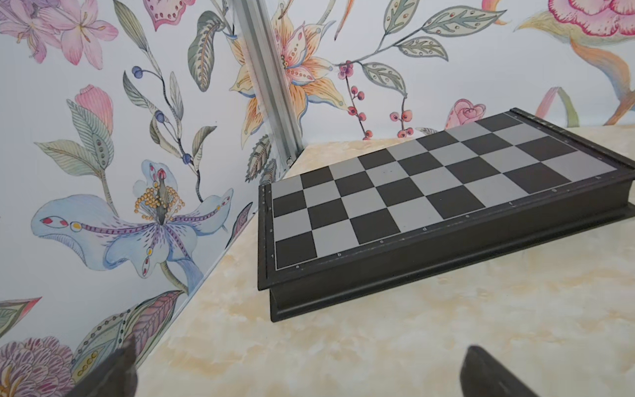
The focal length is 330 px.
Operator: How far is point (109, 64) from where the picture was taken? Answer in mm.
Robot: 315 mm
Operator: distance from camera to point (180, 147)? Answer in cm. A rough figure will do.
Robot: 40 cm
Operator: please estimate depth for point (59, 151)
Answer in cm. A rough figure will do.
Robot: 28 cm
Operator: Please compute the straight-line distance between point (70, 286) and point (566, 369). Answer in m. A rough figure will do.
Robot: 0.38 m
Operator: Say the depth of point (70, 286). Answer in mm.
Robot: 294 mm
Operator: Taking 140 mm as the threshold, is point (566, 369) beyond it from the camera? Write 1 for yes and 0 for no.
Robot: 1
